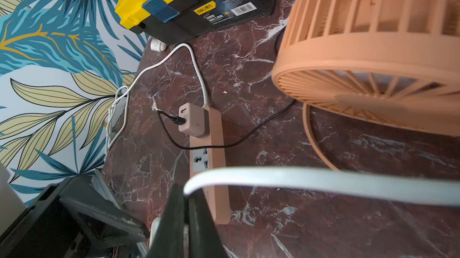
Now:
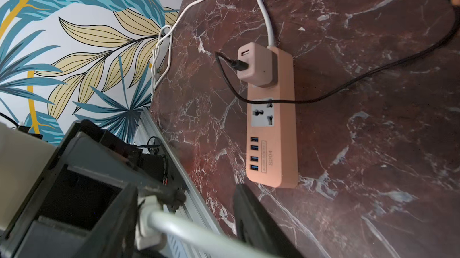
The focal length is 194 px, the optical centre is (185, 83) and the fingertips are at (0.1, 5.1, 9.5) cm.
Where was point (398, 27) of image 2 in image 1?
[274, 92]
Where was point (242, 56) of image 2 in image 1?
[182, 113]
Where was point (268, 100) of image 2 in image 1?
[202, 146]
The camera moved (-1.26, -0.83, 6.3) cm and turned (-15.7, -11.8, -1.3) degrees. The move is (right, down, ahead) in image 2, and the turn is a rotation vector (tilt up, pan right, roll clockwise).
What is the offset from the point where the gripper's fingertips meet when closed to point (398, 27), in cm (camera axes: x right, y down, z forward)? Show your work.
Same point in image 1: (274, 92)
Lens distortion: small
Without the rotation = (274, 92) rotated by (15.7, 11.8, 1.3) degrees = (332, 38)
Shift in x = 332 - 398 = -66 px
Pixels from centre = 332 - 185 = 147 px
Depth = (focal length * move right - pixels from centre * move ahead) / shift = (194 * (-1.26) - 147 * 6.3) / (-66) = (-244.44 - 926.1) / (-66) = -1170.54 / (-66) = 17.7 cm
Right of the camera: about 19.6 cm
Down from the camera: about -4.8 cm
Offset = (right, down, depth) - fingertips = (19.6, -4.8, 17.7) - (0.1, 5.1, 9.5) = (19.5, -9.9, 8.2) cm
Would closing now pinch that exact spot? no
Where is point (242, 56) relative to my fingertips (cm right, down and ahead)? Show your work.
Same point in image 1: (182, 113)
Lens distortion: small
Without the rotation = (182, 113) rotated by (15.7, 11.8, 1.3) degrees = (222, 60)
Shift in x = 222 - 242 = -20 px
Pixels from centre = 222 - 185 = 37 px
Depth = (focal length * move right - pixels from centre * move ahead) / shift = (194 * (-1.26) - 37 * 6.3) / (-20) = (-244.44 - 233.1) / (-20) = -477.54 / (-20) = 23.9 cm
Right of the camera: about 7.1 cm
Down from the camera: about -3.1 cm
Offset = (right, down, depth) - fingertips = (7.1, -3.1, 23.9) - (0.1, 5.1, 9.5) = (7.0, -8.2, 14.4) cm
Would closing now pinch that exact spot? no
